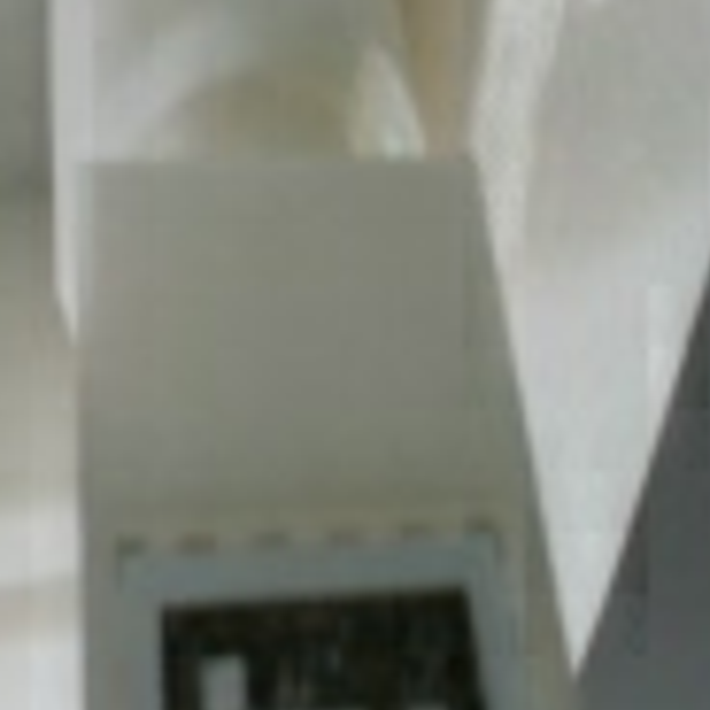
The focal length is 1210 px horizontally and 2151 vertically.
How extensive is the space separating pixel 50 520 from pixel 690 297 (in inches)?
2.55

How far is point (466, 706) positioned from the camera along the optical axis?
7.6 centimetres

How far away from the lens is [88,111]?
0.329 ft

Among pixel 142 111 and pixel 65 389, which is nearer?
pixel 142 111

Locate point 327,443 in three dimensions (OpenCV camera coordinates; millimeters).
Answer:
(-2, 3, 82)

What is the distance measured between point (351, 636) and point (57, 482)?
0.052 metres

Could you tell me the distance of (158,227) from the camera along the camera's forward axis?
0.284 ft

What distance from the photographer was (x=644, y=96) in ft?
0.362

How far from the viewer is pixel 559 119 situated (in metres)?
0.109

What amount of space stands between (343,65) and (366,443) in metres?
0.024

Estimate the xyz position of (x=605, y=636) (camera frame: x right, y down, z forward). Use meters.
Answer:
(0.041, 0.026, 0.206)

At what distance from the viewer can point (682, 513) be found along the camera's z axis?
194mm

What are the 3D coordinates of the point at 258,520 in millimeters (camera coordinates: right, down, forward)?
(-6, 6, 79)

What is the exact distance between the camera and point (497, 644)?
0.078 meters

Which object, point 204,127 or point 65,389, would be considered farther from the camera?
point 65,389

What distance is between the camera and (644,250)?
0.393ft

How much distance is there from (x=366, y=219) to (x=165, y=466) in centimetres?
2.0

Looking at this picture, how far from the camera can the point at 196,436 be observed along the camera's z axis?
80 mm

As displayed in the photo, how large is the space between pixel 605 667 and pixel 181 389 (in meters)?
0.143

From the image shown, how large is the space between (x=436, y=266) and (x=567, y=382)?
0.134ft
